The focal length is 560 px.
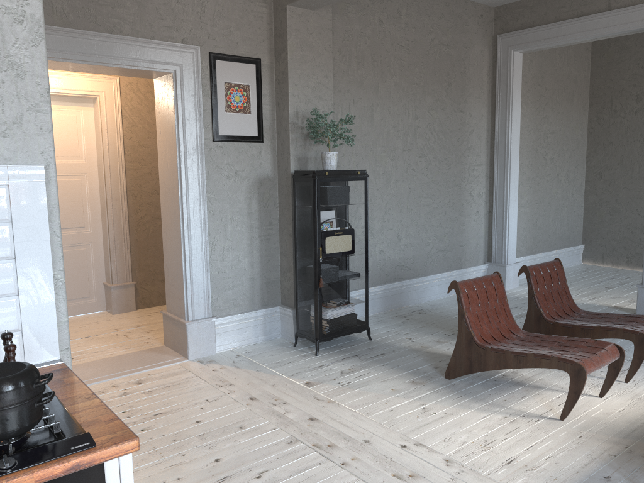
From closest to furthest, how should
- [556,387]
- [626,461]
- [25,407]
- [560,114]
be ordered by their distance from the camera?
[25,407]
[626,461]
[556,387]
[560,114]

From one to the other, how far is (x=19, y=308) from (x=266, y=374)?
2.42 m

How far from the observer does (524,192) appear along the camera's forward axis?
725 centimetres

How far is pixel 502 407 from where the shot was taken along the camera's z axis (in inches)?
136

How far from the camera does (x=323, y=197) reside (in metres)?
4.34

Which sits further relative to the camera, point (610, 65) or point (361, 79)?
point (610, 65)

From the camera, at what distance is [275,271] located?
485 centimetres

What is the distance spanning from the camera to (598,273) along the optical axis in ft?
24.9

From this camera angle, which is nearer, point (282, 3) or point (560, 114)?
point (282, 3)

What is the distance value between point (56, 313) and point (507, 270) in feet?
18.2

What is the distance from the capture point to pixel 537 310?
430 centimetres

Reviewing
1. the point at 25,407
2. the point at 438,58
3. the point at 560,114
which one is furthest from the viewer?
the point at 560,114

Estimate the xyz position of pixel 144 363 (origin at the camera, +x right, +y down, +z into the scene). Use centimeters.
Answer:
(-155, 93, 427)

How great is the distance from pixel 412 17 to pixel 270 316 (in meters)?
3.30

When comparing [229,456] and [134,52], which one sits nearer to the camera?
[229,456]

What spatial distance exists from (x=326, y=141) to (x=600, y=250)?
5411mm

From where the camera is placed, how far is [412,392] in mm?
3714

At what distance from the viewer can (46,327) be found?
187cm

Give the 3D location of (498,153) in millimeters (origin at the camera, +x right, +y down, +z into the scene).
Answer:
(1797, -1042, 6570)

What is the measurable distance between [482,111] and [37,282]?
18.4 ft

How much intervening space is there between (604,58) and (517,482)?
7001mm

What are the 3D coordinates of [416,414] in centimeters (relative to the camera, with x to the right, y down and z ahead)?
(43, 105, 339)

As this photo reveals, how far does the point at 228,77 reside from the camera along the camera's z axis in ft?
14.4
